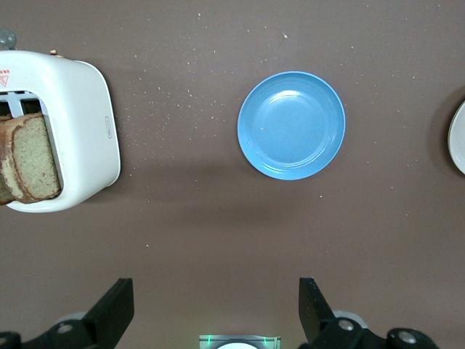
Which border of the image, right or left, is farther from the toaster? right
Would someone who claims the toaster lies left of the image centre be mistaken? no
